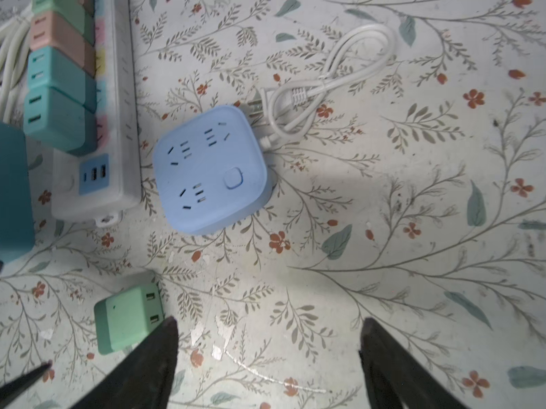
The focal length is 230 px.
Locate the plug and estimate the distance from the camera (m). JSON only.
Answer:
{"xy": [124, 319], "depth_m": 0.190}

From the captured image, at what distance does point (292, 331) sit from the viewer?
19.0cm

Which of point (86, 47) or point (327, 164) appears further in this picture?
point (86, 47)

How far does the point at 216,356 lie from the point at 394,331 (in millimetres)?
145

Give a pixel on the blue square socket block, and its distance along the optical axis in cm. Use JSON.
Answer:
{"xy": [209, 169], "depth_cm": 20.0}

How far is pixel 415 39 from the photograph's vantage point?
0.728ft

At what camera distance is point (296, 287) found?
0.196m

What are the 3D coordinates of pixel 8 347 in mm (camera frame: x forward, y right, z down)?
(231, -268, 136)

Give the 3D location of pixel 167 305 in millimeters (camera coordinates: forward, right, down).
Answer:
(213, -98, 87)

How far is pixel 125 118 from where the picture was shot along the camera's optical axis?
23.9cm

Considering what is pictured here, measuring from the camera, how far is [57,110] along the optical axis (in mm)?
193

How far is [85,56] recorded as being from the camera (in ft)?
0.777

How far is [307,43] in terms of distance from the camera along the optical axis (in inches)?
9.60

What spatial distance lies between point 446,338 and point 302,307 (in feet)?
0.344

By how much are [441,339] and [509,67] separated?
0.223m

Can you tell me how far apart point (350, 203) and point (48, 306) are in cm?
31.4

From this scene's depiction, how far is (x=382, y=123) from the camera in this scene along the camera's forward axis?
0.211m

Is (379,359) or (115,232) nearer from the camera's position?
(379,359)

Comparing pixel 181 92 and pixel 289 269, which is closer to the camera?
pixel 289 269
